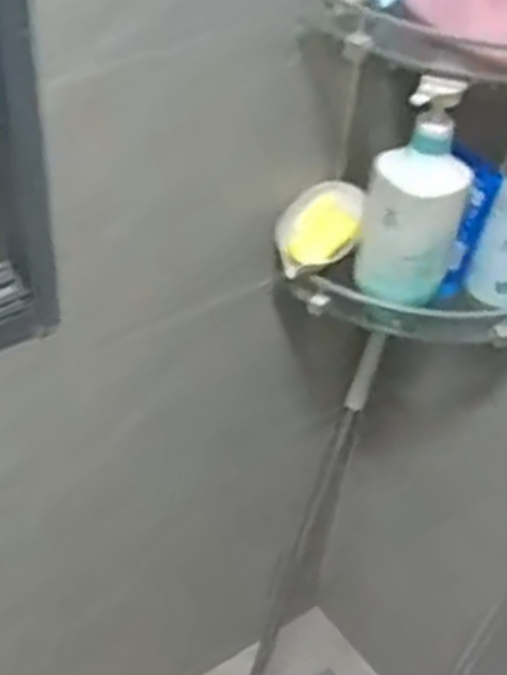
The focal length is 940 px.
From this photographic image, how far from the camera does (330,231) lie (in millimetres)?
1046

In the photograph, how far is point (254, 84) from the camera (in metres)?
0.927

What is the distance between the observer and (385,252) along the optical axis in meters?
1.010

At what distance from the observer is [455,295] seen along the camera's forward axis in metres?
1.152

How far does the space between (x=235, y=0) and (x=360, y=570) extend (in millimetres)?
1008

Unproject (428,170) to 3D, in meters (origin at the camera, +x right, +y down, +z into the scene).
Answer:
(0.168, -0.157, 0.944)

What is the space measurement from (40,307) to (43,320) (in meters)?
0.013

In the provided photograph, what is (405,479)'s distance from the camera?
4.822 ft

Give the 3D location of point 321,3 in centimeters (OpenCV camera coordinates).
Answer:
(6.1, -29.6, 90.4)

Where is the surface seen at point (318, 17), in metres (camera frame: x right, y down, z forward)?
(0.058, -0.284, 0.905)

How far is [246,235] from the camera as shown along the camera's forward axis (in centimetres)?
102.0

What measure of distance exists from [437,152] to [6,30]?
41.4 centimetres

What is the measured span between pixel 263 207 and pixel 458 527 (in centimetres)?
60.3

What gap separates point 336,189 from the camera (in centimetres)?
105.4

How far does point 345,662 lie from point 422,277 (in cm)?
103.4

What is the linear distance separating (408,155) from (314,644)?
3.808 ft

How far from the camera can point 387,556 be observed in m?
1.503

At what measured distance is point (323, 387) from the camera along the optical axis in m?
1.332
